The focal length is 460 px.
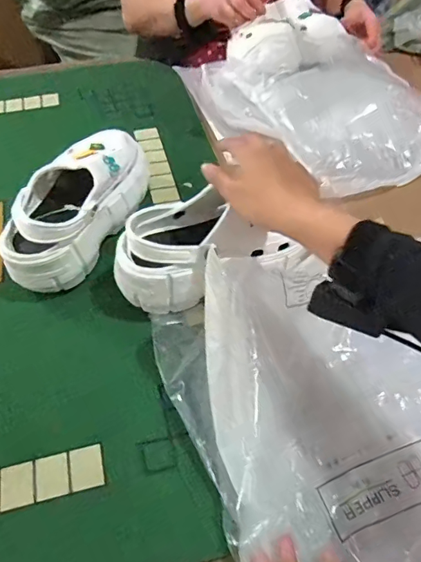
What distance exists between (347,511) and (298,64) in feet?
2.423

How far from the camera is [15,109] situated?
0.803 m

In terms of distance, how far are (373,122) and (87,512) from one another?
2.138 feet

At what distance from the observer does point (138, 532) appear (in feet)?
1.283

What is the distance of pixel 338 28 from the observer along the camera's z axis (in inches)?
32.88

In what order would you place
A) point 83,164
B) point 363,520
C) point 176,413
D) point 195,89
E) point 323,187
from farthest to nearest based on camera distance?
point 195,89 > point 323,187 > point 83,164 > point 176,413 > point 363,520

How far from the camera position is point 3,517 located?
0.391 meters

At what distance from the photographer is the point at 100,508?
1.317 ft

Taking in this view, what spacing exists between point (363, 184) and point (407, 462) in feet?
1.253

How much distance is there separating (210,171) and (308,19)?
0.560 m

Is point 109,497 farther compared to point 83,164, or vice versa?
point 83,164

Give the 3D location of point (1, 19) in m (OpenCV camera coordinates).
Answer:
(-0.747, -0.931, 1.740)

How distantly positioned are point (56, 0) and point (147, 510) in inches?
63.36

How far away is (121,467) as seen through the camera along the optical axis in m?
0.420

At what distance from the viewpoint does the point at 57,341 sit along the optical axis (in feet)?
1.654

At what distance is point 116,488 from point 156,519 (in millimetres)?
46

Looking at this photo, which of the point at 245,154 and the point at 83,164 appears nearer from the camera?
the point at 245,154

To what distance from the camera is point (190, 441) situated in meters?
0.424

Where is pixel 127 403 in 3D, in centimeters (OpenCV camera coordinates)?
(-8.3, 12.4, 45.6)

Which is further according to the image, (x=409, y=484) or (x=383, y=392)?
(x=383, y=392)

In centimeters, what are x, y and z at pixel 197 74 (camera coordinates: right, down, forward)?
(-2.3, -38.7, 89.2)

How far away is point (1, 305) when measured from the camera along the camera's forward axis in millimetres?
536

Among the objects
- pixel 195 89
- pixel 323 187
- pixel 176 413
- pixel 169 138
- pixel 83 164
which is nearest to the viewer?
pixel 176 413
